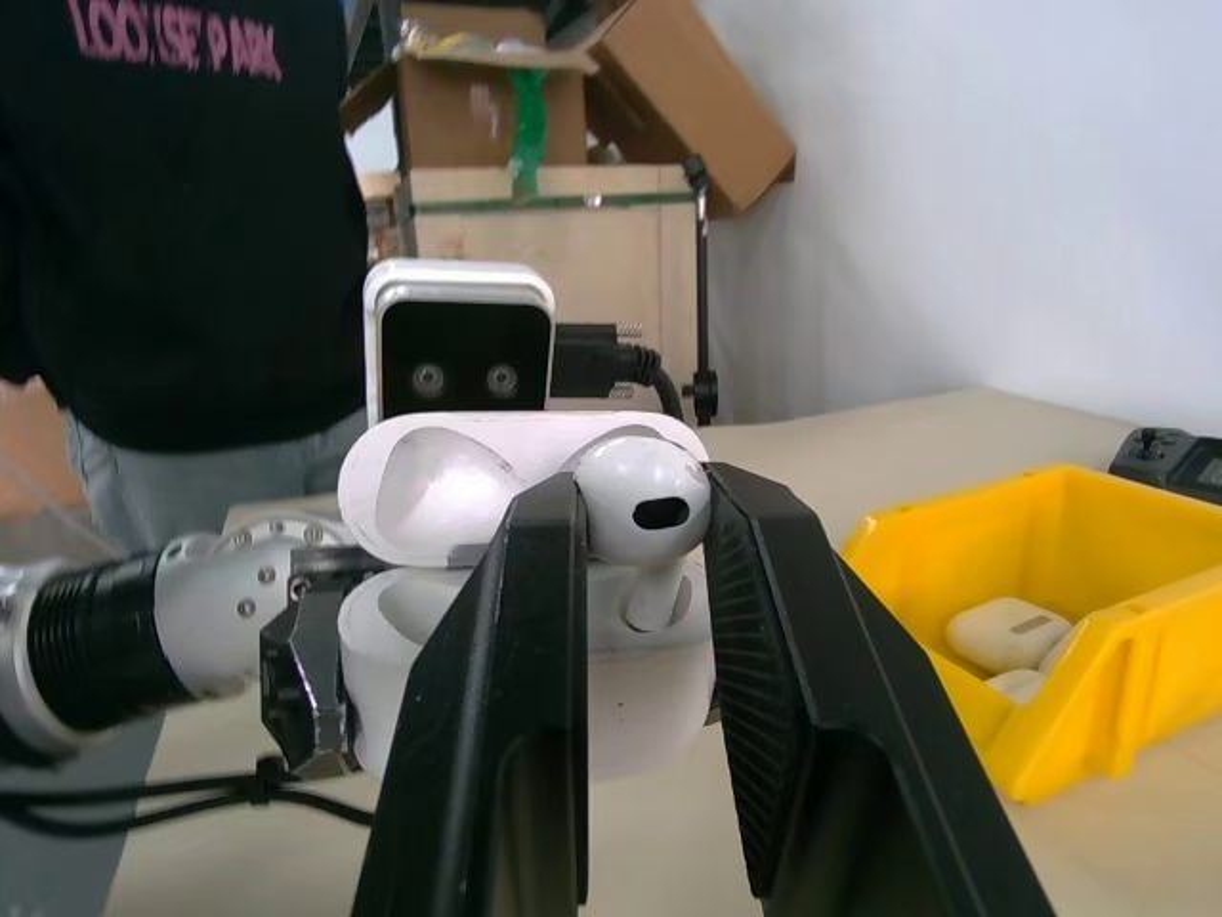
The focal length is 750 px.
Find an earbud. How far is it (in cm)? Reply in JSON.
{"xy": [642, 486], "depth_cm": 9.5}
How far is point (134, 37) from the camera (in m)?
0.765
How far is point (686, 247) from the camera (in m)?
1.084
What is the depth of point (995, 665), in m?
0.365
